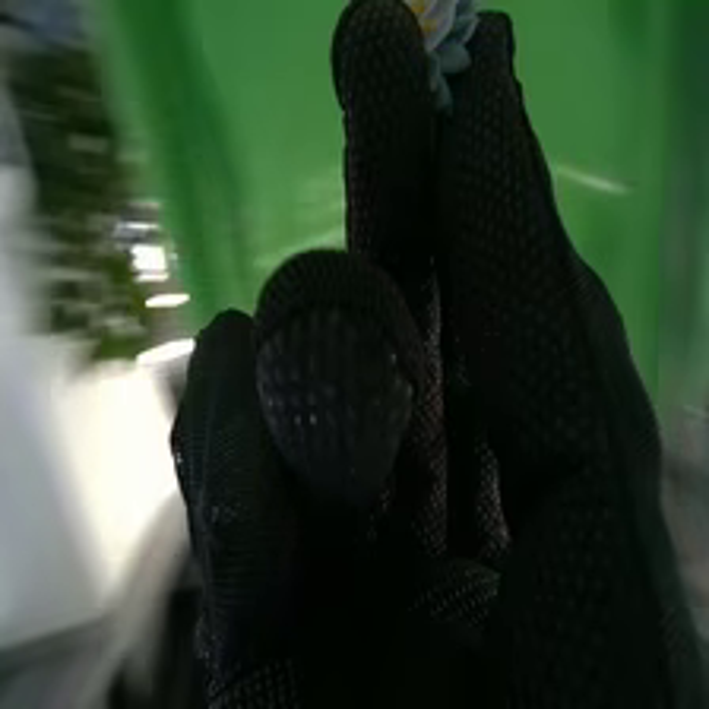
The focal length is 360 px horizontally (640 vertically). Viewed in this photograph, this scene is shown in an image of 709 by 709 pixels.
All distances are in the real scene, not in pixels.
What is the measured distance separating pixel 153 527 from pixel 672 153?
3472 millimetres

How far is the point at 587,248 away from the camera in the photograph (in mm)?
1166

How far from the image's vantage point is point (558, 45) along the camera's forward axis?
3.317 ft

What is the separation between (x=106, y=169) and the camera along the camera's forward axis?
2.183 metres

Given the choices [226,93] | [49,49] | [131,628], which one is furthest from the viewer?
[131,628]

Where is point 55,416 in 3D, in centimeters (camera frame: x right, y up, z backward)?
(-190.6, -22.8, -223.1)

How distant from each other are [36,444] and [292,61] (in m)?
2.267

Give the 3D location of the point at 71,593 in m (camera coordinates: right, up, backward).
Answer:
(-1.964, -0.932, -2.427)

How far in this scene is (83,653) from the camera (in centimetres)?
247.3

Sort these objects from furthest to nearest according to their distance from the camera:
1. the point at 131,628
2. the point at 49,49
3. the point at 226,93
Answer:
the point at 131,628, the point at 49,49, the point at 226,93

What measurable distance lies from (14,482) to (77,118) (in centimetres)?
133.6

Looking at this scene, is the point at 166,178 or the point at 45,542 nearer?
the point at 166,178

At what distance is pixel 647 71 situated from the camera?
1066 mm

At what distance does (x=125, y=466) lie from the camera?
8.881 feet

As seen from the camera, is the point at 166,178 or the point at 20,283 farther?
the point at 20,283

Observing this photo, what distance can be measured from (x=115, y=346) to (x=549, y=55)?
2710 millimetres

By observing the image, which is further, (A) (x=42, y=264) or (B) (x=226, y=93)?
(A) (x=42, y=264)

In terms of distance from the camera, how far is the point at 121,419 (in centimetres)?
269.7

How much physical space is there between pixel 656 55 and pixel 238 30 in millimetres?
1242

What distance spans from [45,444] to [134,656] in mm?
1162

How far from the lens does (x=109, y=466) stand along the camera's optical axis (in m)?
2.582

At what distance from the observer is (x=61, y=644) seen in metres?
2.538

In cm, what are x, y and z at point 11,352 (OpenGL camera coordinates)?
(-198.8, -0.3, -203.5)
